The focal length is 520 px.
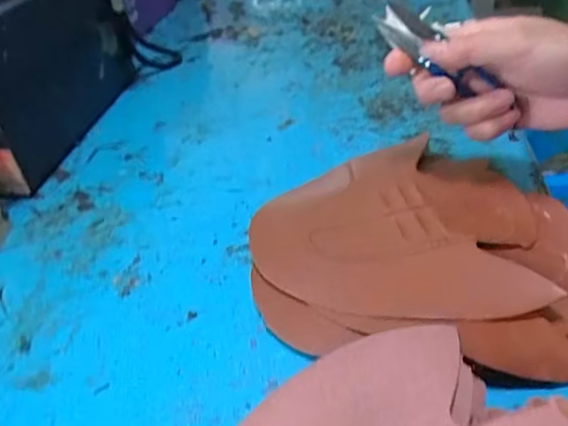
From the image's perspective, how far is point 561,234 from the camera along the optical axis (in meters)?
0.307

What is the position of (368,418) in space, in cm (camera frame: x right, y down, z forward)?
(3.0, 7.4, 18.6)

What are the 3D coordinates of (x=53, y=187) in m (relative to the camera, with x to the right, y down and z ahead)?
(-0.171, -0.019, 0.410)

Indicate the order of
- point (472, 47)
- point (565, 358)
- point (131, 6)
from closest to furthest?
point (565, 358) → point (472, 47) → point (131, 6)

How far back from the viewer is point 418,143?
0.403 m

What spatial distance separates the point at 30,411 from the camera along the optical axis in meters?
0.263

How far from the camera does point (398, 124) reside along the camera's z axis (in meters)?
0.437

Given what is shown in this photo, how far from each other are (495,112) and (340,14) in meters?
0.400

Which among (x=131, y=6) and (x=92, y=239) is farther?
(x=131, y=6)

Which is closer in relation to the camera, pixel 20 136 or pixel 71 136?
pixel 20 136

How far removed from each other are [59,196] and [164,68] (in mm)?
224

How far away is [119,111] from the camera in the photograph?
49.2 cm

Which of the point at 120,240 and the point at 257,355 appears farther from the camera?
the point at 120,240

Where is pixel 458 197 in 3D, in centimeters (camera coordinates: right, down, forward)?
(11.5, -1.0, 33.5)

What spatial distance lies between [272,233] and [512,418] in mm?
184

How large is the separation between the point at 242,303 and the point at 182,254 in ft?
0.194

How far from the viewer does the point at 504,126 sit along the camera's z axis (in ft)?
1.069

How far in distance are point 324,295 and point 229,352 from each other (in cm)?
5.9

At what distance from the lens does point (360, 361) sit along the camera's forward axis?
0.206m

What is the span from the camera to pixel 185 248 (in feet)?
1.116

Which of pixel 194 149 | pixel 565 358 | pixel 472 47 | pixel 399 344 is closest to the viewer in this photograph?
pixel 399 344

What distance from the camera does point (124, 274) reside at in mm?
327
